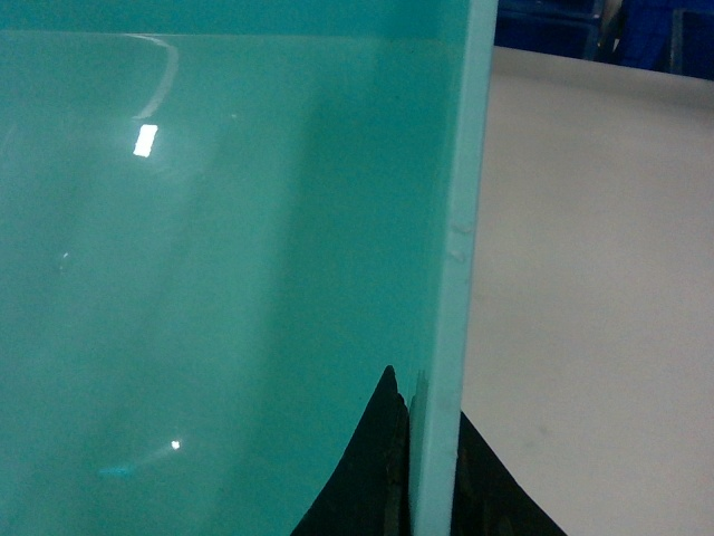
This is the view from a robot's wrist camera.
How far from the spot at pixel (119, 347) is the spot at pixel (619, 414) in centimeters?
around 25.5 centimetres
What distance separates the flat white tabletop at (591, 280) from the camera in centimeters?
around 28.9 centimetres
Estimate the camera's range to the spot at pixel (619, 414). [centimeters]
around 25.1 centimetres
